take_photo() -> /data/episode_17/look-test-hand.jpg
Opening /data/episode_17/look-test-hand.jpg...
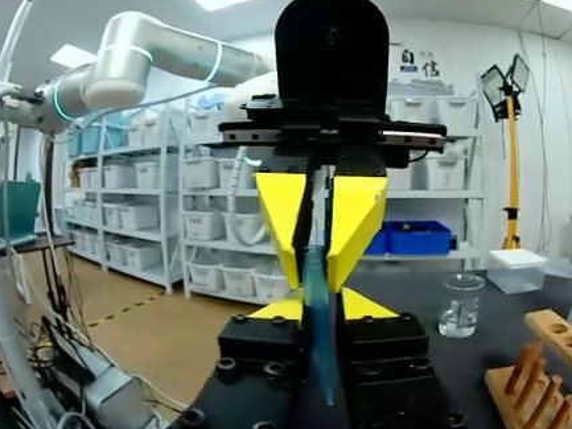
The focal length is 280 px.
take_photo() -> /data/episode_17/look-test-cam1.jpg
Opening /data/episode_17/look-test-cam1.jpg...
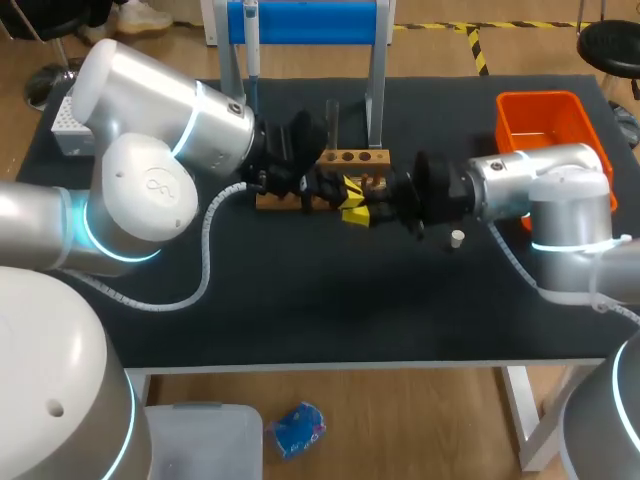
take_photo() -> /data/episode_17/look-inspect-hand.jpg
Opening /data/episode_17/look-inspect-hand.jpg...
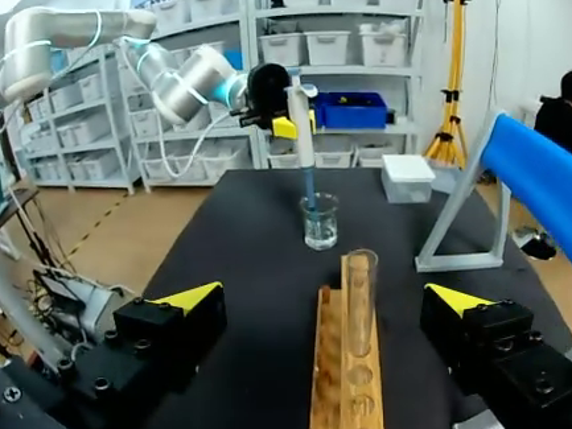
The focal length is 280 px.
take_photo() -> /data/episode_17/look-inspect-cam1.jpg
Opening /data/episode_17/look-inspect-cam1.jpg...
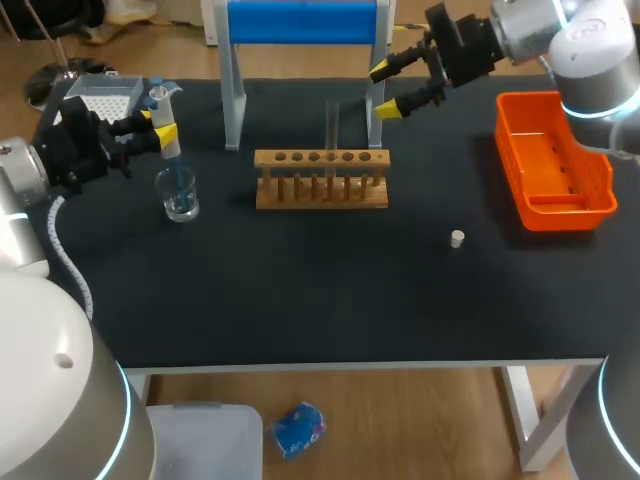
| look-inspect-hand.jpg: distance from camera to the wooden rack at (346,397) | 19.8 cm |
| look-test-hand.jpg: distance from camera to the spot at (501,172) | 182.7 cm |
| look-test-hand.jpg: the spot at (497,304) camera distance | 38.3 cm |
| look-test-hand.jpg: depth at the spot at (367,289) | 56.8 cm |
